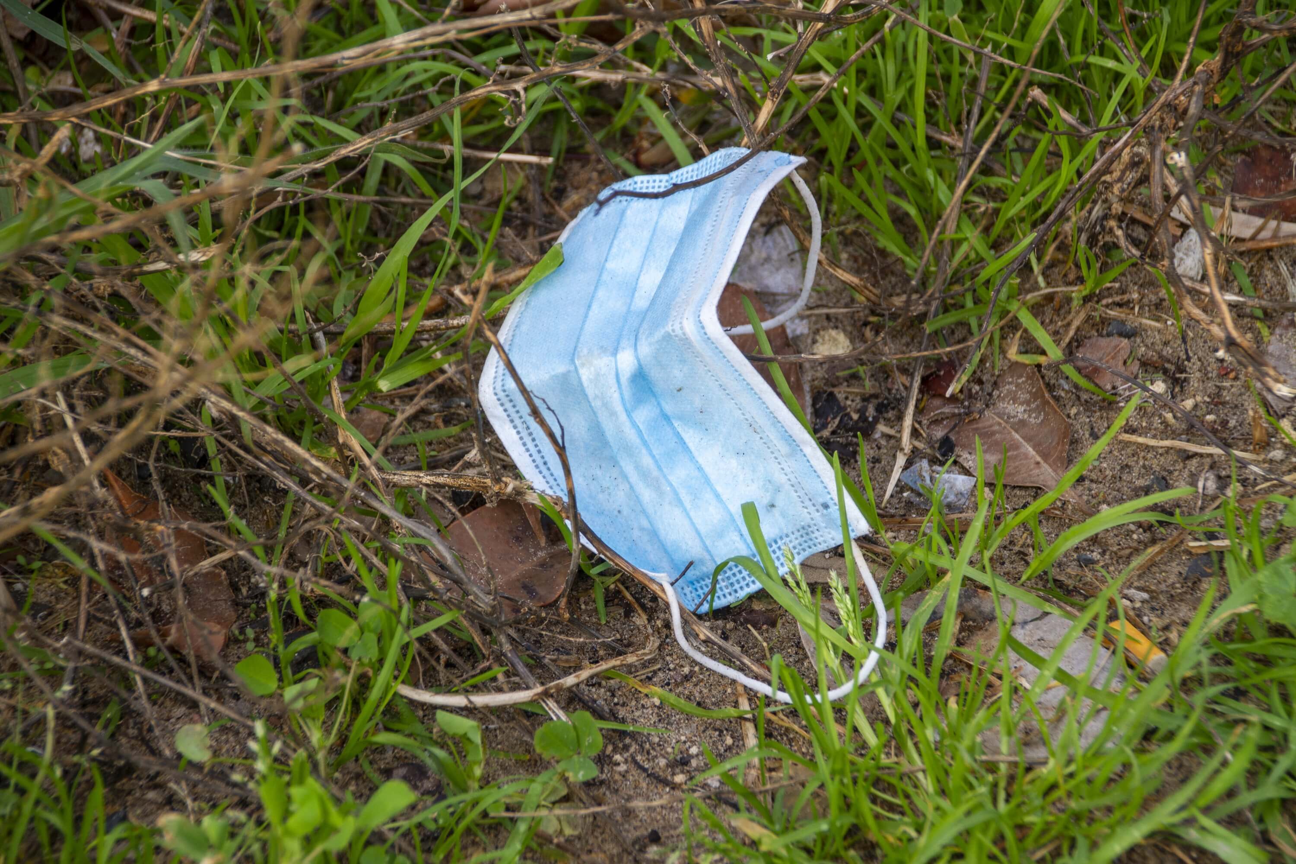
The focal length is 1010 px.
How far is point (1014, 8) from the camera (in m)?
0.448
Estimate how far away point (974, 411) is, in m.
0.441
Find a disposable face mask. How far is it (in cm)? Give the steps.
Position in the image: (670, 393)
Edges: (612, 187), (756, 688)
Apparent size = sqrt((756 - 612)^2 + (688 - 187)^2) = 521 px
Actual size: about 21.4 cm
Distance from the camera = focal length * actual size / apparent size = 1010 * 21.4 / 521 = 41.5 cm
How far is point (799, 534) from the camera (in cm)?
40.5
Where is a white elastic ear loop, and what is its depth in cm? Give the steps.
Position in the image: (762, 685)
Edges: (684, 652), (884, 636)
Apparent size = sqrt((884 - 684)^2 + (652 - 636)^2) = 201 px
Actual size: about 7.1 cm
Distance from the camera = focal length * actual size / apparent size = 1010 * 7.1 / 201 = 35.7 cm
